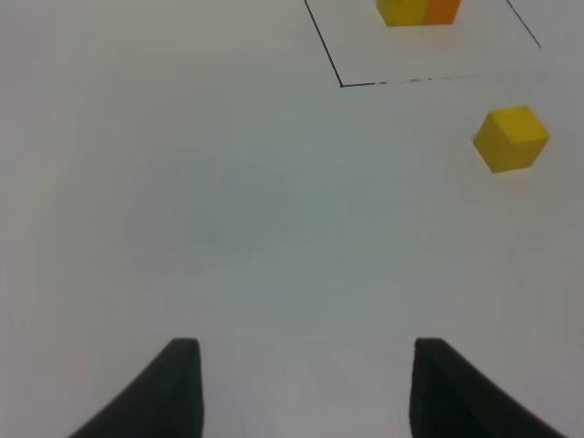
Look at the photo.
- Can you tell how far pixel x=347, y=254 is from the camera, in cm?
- Approx. 42.4 centimeters
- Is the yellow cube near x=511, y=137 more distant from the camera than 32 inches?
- No
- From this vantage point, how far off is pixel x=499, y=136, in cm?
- Approx. 46.9 centimeters
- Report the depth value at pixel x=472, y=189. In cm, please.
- Approx. 46.9 centimeters
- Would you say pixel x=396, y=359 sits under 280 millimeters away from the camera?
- No
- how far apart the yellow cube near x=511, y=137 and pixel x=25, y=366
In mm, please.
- Approx. 400 millimeters
